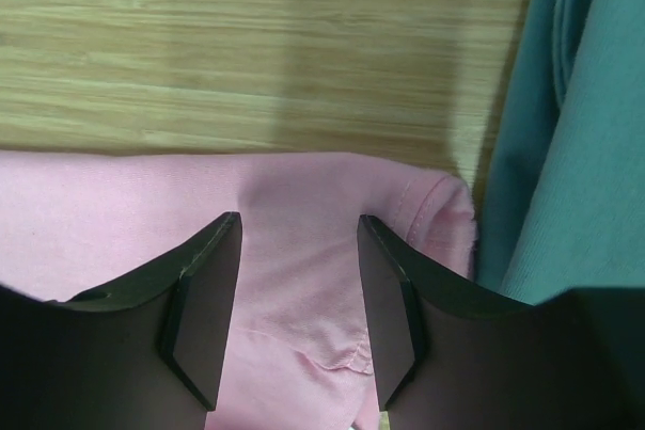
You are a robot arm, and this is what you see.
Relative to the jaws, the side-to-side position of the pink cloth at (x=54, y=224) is 4 inches left.
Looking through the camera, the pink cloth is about 7 inches away.
